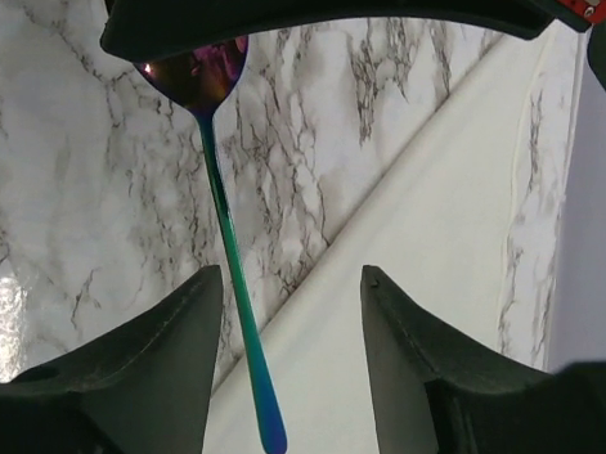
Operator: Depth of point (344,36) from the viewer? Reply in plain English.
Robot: The z-distance from the camera to point (344,36) is 32.9 cm.
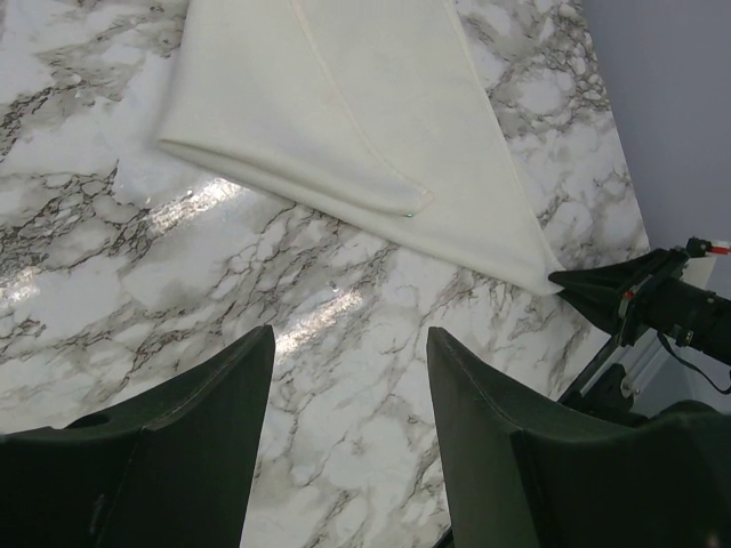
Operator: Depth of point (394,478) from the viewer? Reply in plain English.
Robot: The z-distance from the camera to point (394,478) is 40.5 cm.
